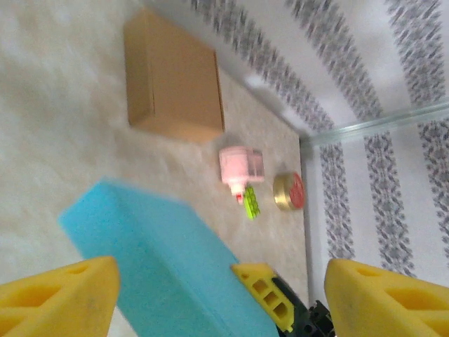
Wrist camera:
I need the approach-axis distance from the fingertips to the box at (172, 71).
Estimated 13.4 in.
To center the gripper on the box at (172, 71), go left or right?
Left, I think.
